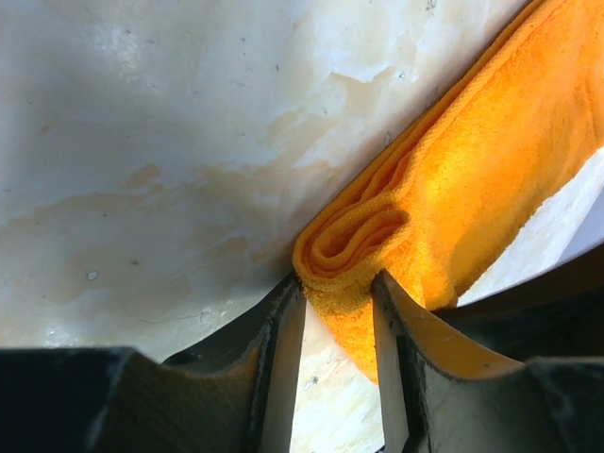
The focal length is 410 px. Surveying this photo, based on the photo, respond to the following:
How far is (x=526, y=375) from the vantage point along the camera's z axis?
35 millimetres

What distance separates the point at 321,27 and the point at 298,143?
0.103 ft

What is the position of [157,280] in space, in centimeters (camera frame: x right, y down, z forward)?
(-3.8, 1.4, 11.0)

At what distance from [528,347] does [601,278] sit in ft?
0.17

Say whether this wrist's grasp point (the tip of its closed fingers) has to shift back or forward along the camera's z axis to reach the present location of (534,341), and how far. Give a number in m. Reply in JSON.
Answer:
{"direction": "forward", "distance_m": 0.054}

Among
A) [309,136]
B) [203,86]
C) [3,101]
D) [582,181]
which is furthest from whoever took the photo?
[582,181]

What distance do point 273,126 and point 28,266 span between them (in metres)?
0.06

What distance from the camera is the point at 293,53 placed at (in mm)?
102

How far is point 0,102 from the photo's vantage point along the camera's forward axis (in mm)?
70

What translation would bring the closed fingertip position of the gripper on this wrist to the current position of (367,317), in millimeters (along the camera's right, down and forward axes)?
(14, 17, 13)

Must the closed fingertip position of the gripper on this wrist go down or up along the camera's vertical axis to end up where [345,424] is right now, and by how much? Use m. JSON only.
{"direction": "down", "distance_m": 0.118}

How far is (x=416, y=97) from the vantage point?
14.6cm

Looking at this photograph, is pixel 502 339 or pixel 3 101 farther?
pixel 502 339

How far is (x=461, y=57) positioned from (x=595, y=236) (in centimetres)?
65.4

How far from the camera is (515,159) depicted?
0.663 feet

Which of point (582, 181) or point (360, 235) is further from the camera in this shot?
point (582, 181)

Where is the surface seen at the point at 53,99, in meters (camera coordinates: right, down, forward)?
(-0.043, -0.022, 0.074)

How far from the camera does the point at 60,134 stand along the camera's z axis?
7.8 cm

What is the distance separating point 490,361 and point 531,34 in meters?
0.15

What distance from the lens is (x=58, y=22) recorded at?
0.07m

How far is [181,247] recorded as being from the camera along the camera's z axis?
110mm

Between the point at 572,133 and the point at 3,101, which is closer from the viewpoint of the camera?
the point at 3,101

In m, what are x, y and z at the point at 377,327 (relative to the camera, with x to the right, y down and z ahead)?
(0.023, 0.031, 0.123)

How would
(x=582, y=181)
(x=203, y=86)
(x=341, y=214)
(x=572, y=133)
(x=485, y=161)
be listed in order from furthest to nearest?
(x=582, y=181) → (x=572, y=133) → (x=485, y=161) → (x=341, y=214) → (x=203, y=86)

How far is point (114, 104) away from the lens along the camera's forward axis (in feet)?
0.27

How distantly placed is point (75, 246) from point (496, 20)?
167mm

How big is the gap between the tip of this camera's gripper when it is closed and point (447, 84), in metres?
0.09
